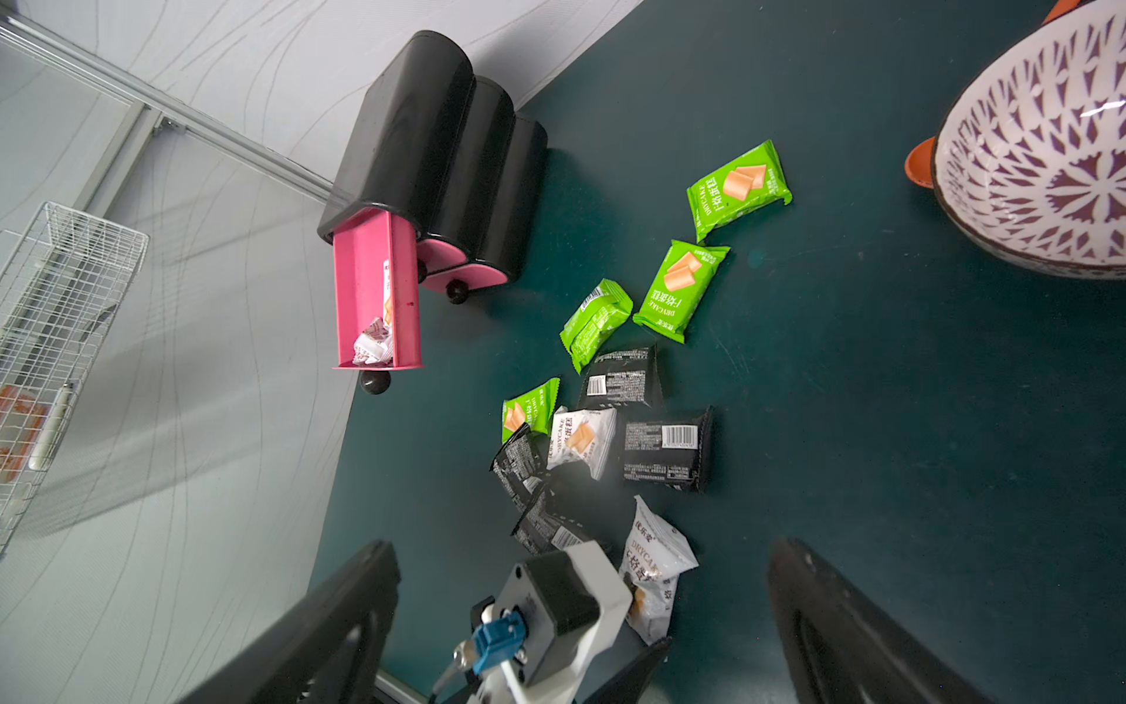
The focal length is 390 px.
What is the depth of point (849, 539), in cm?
21.6
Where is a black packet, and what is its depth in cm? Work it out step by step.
Pixel: (666, 453)
Edges: (623, 446), (711, 449)
Apparent size = √((711 - 623)² + (449 - 446)²) = 88 px
True size ≈ 6.7 cm
Depth = focal length × true size / apparent size = 390 × 6.7 / 88 = 29.7 cm
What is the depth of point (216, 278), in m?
0.707
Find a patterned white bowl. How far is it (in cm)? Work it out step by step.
Pixel: (1030, 148)
Edges: (1028, 36), (1028, 267)
Apparent size = 267 - 36 = 231 px
True size ≈ 10.6 cm
Depth = focal length × true size / apparent size = 390 × 10.6 / 231 = 17.9 cm
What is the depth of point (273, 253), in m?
0.775
